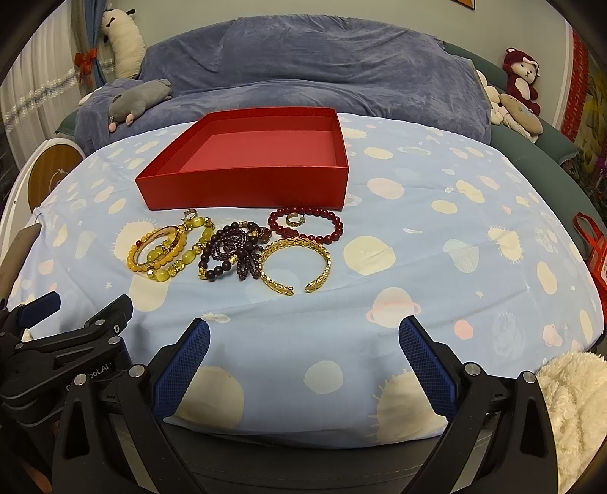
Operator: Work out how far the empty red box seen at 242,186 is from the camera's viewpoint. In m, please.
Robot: Its depth is about 0.223 m.
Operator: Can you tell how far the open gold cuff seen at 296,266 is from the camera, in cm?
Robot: I'd estimate 19.5 cm.
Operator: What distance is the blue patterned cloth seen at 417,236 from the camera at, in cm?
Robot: About 21.7 cm.
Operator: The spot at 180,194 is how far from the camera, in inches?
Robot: That's 9.1 in.
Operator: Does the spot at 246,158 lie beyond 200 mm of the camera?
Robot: Yes.
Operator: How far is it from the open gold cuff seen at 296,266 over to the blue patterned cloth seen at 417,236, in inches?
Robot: Roughly 4.9 in in a straight line.
